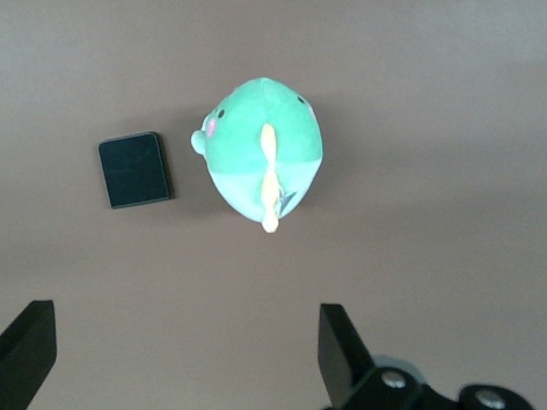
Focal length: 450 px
Q: What lateral offset do the fingertips have to make up to be aligned with the plush dinosaur? Measure in millimetres. Reply in plain English.
A: I'd say 44 mm right.
Q: 100 mm forward along the gripper axis — would that still leave it short of the plush dinosaur?
A: yes
